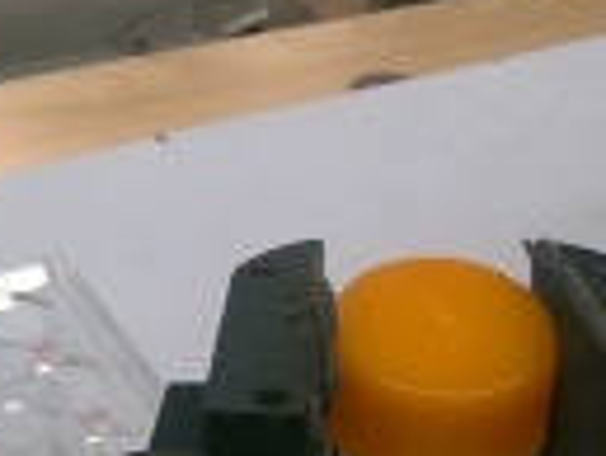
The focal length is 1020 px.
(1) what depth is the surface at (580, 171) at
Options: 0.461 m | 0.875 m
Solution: 0.461 m
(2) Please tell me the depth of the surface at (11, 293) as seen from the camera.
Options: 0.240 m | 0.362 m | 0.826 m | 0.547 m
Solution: 0.240 m
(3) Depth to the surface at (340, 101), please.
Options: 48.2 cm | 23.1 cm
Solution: 48.2 cm
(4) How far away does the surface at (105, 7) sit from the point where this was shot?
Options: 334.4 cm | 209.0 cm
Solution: 209.0 cm
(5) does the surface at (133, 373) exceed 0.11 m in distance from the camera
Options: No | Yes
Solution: Yes
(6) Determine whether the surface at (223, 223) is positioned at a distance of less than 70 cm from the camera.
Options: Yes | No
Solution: Yes
